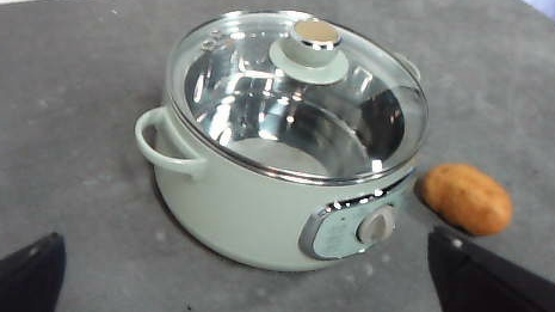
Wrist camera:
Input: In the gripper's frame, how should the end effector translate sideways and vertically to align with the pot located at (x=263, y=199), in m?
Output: It's 0.012 metres to the right and 0.118 metres down in the gripper's frame.
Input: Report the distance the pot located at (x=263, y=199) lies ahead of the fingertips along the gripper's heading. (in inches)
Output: Roughly 10.2 inches ahead of the tips.
